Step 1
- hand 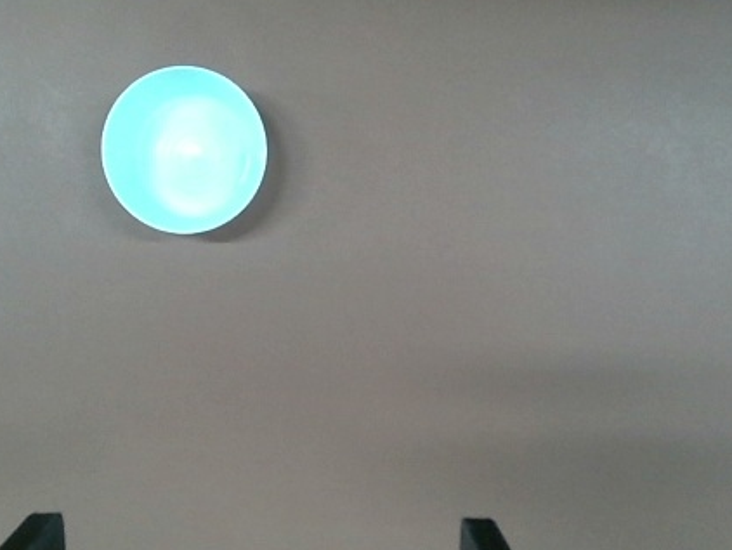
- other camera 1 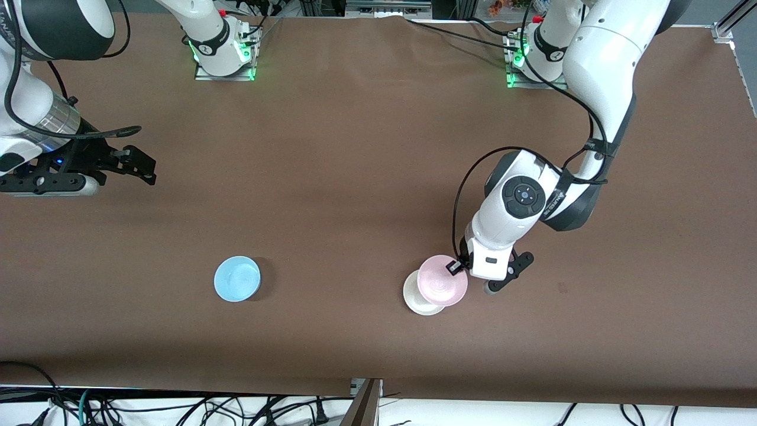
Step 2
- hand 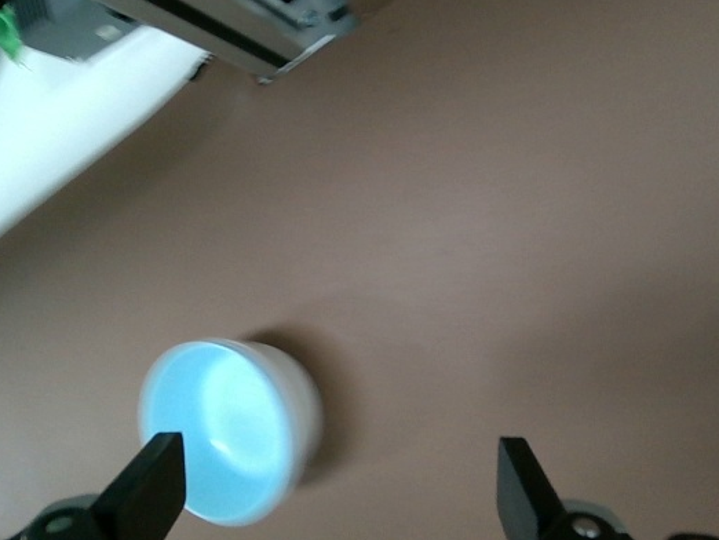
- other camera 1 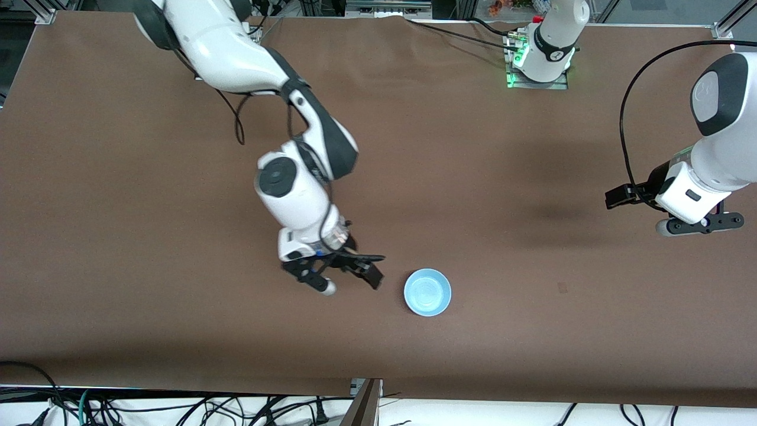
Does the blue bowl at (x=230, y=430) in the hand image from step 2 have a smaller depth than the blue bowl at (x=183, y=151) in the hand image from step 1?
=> yes
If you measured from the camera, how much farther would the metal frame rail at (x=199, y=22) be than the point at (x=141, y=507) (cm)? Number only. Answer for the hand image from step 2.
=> 16.4
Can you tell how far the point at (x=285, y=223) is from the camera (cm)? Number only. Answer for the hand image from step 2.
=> 39.2
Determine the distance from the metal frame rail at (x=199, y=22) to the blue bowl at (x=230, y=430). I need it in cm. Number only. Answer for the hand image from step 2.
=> 27.8
